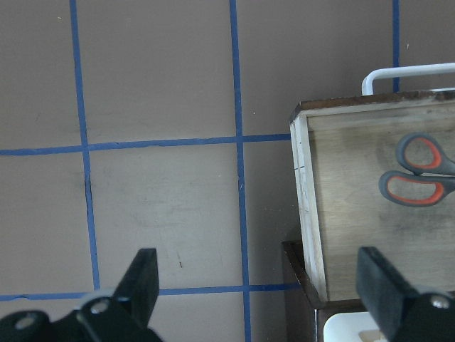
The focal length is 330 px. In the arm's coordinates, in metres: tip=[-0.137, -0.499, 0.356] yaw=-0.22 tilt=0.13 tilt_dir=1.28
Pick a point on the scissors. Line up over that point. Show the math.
Scissors: pixel (441, 165)
Where the gripper would land: (244, 177)
Gap right in the image ≈ 0.237 m
Gap up in the image ≈ 0.021 m
Image right, in the arm's axes = (cos(yaw), sin(yaw)) = (cos(-0.22), sin(-0.22)) = (0.976, -0.218)
Image up, in the arm's axes = (-sin(yaw), cos(yaw)) = (0.218, 0.976)
Move = gap right * image right + gap up * image up = 0.237 * (0.976, -0.218) + 0.021 * (0.218, 0.976) = (0.236, -0.031) m
Target = tip + move = (-0.137, -0.499) + (0.236, -0.031) = (0.099, -0.530) m
Distance to move = sqrt(0.236^2 + (-0.031)^2) = 0.238 m
Already lined up (within 0.02 m)? 0.238 >= 0.02, so no
